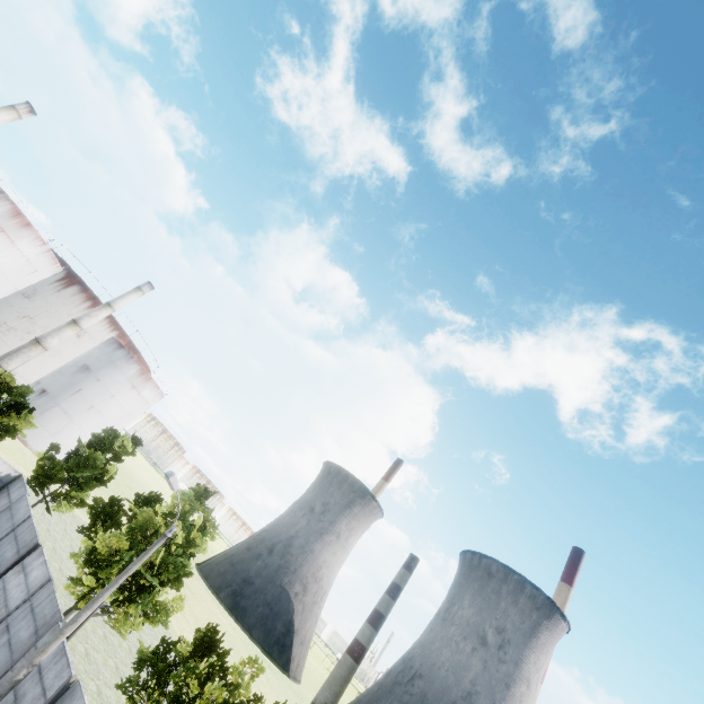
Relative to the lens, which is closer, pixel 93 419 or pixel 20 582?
pixel 20 582

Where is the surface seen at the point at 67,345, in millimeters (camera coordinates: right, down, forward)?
(-62314, -1242, 78137)

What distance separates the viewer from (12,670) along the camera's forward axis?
13.7 metres

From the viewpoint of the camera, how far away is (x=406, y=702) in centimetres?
6376

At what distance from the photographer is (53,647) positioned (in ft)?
42.6

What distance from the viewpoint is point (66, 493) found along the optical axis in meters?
25.5

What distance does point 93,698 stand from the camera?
20125 millimetres

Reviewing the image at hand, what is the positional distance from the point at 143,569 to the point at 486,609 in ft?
257

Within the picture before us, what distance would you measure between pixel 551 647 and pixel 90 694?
85219 mm

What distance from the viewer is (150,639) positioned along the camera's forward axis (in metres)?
33.2

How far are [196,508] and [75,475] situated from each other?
13.6 m

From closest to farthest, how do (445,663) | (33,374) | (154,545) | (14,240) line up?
(154,545), (14,240), (445,663), (33,374)

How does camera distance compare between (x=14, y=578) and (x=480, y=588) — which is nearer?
(x=14, y=578)

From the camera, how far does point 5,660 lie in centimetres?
1429

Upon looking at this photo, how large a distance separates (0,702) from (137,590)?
5258mm

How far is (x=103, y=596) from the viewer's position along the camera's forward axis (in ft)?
45.8

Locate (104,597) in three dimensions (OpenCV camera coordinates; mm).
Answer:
(-9706, 9615, 13967)

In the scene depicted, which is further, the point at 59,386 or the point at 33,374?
the point at 33,374

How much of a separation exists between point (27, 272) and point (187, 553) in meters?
47.1

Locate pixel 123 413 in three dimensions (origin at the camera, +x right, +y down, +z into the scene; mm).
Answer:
(-35646, 9650, 55754)

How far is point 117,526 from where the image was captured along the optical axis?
23452 millimetres

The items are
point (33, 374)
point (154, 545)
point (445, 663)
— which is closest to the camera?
point (154, 545)

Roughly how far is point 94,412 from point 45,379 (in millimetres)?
8364
